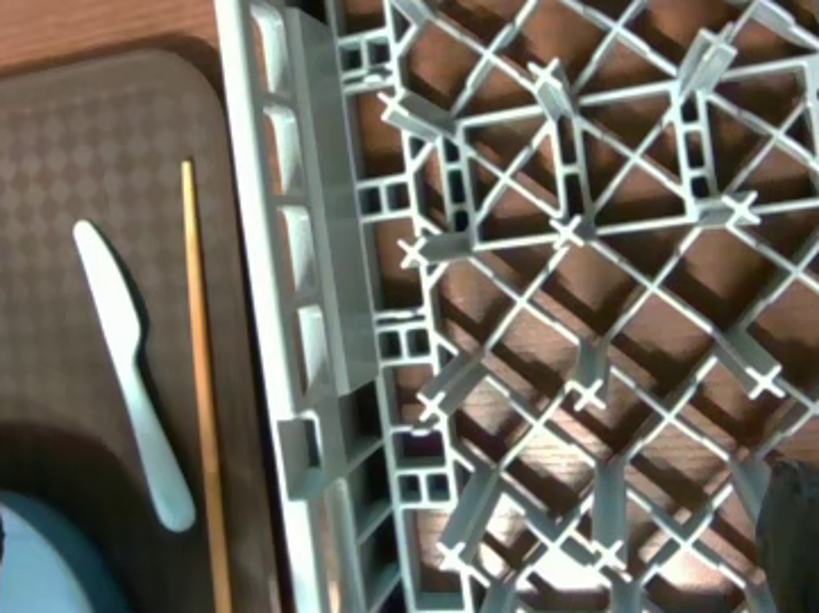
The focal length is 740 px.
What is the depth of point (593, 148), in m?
0.313
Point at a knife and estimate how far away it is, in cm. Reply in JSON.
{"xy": [173, 502], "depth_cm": 38.6}
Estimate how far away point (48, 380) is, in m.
0.411
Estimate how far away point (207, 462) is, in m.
0.380
